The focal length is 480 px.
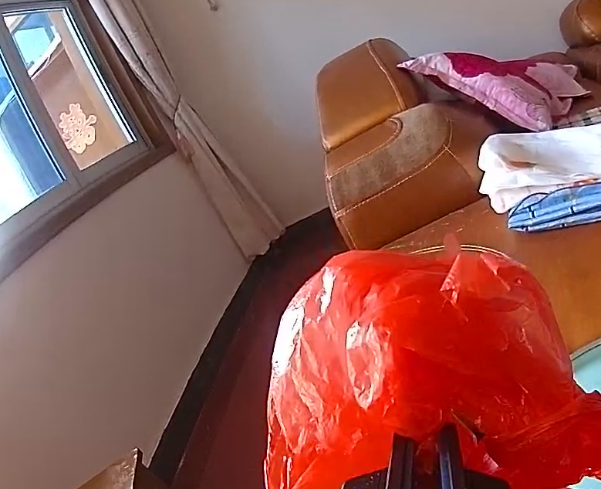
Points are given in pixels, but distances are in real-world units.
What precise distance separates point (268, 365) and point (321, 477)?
1.77m

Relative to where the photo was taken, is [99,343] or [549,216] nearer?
[549,216]

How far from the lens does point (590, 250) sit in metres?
0.68

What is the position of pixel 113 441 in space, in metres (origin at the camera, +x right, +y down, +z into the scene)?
(-0.633, 0.583, 1.355)

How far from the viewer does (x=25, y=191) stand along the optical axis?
5.204 feet

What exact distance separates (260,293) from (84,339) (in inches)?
45.31

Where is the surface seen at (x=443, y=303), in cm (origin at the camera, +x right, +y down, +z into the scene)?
(3.1, 1.2, 9.9)

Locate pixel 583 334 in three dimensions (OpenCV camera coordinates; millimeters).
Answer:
(417, 127, 608)

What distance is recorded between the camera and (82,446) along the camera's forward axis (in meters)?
1.25

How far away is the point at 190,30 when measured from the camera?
247.5 centimetres

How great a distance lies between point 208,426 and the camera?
1673 mm

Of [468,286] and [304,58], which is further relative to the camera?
[304,58]

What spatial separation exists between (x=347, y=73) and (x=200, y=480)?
1381mm

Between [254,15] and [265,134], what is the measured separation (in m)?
0.67

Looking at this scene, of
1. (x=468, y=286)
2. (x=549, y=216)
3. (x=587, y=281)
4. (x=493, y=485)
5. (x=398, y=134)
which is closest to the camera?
(x=493, y=485)

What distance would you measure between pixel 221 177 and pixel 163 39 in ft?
3.05

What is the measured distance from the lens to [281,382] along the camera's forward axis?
11.8cm

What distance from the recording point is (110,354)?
1.53m

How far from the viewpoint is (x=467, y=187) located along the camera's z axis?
1.04 meters

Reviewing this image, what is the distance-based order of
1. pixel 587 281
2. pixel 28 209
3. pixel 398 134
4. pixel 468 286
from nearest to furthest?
pixel 468 286, pixel 587 281, pixel 398 134, pixel 28 209

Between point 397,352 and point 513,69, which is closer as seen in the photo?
point 397,352

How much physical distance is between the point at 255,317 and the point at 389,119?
131.0 cm

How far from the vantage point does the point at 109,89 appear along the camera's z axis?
2.22 meters
